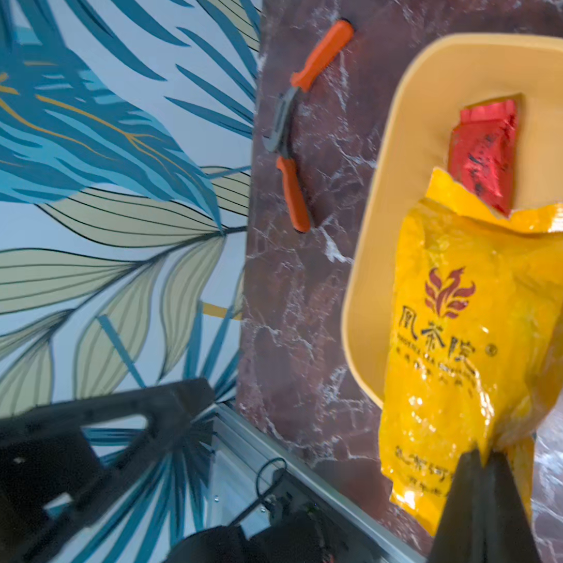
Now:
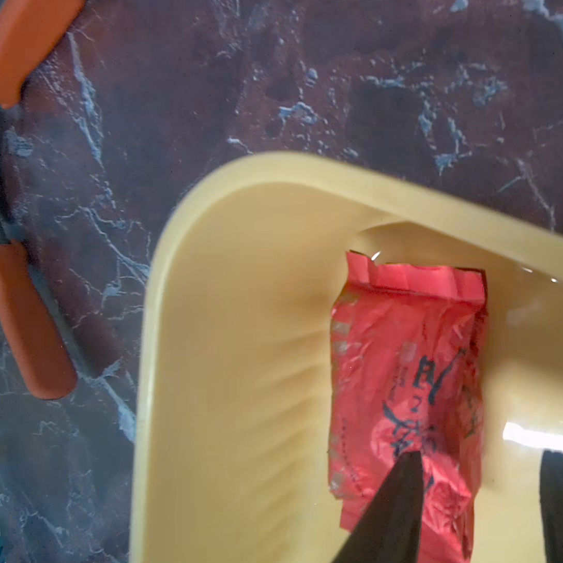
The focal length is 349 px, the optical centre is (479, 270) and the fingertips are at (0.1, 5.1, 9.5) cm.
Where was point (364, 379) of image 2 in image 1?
[462, 150]
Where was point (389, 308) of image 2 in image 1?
[473, 126]
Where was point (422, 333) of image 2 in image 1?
[486, 129]
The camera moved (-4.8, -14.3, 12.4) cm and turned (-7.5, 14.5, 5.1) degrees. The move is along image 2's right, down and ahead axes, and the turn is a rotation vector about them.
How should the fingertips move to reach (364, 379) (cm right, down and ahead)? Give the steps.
Same point in image 1: (462, 150)
Lens distortion: small, but non-square pixels can throw off triangulation
Depth ≈ 11.0 cm
Right of the camera ≈ -3.6 cm
Down from the camera ≈ 3.2 cm
Offset = (right, down, depth) - fingertips = (-3.6, 3.2, 11.0) - (0.1, 5.1, 9.5) = (-3.7, -1.9, 1.5) cm
Between the fingers? no
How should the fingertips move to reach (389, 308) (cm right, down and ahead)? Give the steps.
Same point in image 1: (473, 126)
Lens distortion: small, but non-square pixels can throw off triangulation
Depth ≈ 11.4 cm
Right of the camera = (x - centre x) · depth / focal length = (389 - 479) · 11.4 / 349 = -2.9 cm
Down from the camera = (y - centre y) · depth / focal length = (308 - 270) · 11.4 / 349 = 1.2 cm
Offset = (right, down, depth) - fingertips = (-2.9, 1.2, 11.4) - (0.1, 5.1, 9.5) = (-3.0, -3.9, 1.9) cm
Between the fingers? no
